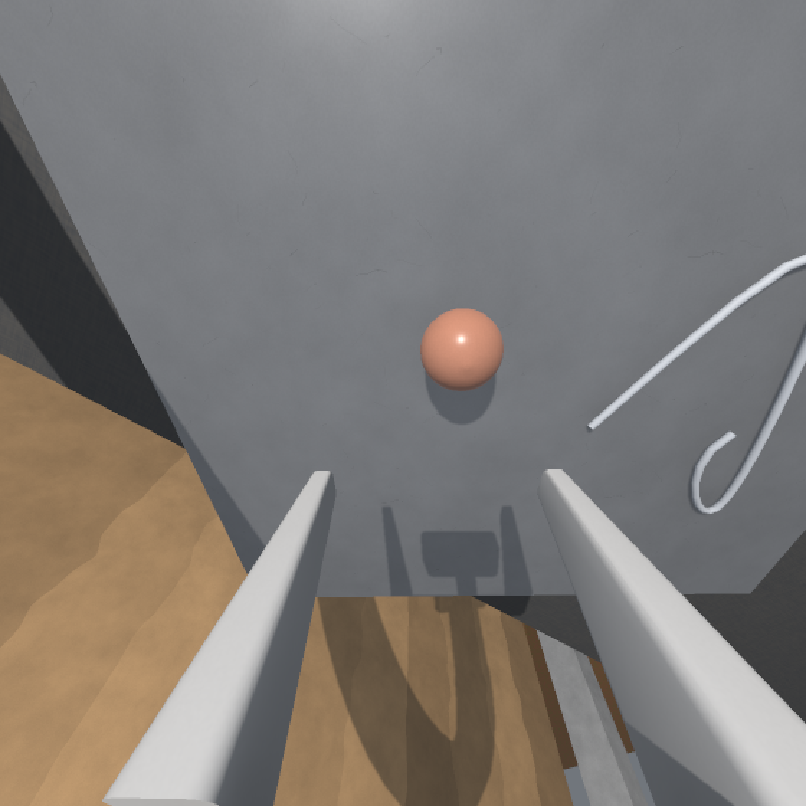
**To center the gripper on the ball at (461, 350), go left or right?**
Right

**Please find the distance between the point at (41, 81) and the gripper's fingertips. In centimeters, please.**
21.9 centimeters

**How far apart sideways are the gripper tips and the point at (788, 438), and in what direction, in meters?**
0.231 meters right

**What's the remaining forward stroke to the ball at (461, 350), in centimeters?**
4.3 centimeters

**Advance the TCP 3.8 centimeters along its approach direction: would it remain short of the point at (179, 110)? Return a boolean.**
True

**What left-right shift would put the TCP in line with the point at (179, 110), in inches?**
4.1 inches left

